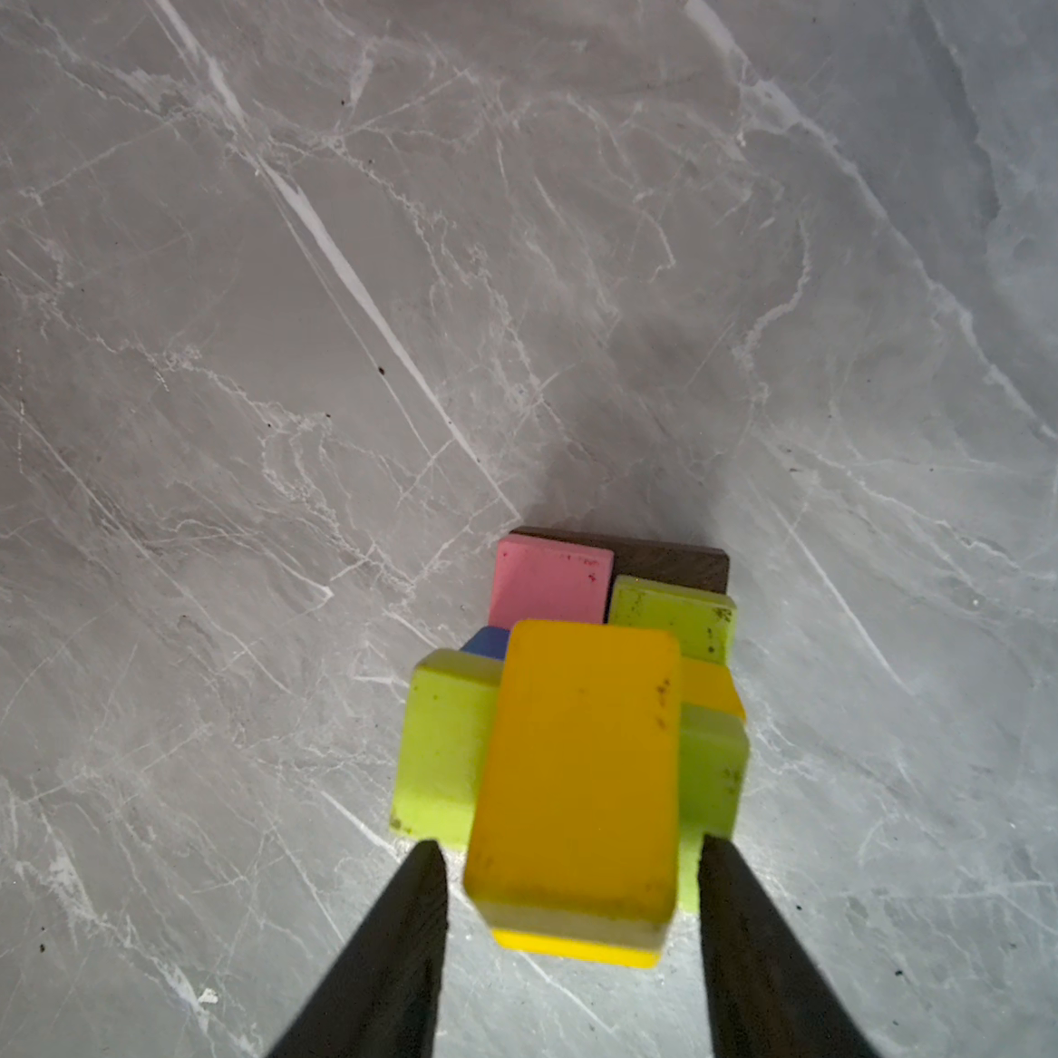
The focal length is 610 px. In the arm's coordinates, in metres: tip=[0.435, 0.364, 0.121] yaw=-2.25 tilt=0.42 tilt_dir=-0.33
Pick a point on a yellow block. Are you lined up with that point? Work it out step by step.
Yellow block: at (570, 859)
Where the gripper would land: (566, 871)
Gap right in the picture ≈ 0.002 m
Gap up in the picture ≈ 0.010 m
Picture right, in the arm's axes = (cos(yaw), sin(yaw)) = (cos(-2.25), sin(-2.25)) = (-0.628, -0.778)
Picture up, in the arm's axes = (-sin(yaw), cos(yaw)) = (0.778, -0.628)
Move = gap right · picture right + gap up · picture up = 0.002 · (-0.628, -0.778) + 0.010 · (0.778, -0.628) = (0.007, -0.008) m
New position = tip + move = (0.435, 0.364) + (0.007, -0.008) = (0.442, 0.356) m
Distance to move = √(0.007² + (-0.008)²) = 0.011 m
Lined up (within 0.02 m)? 0.011 < 0.02, so yes
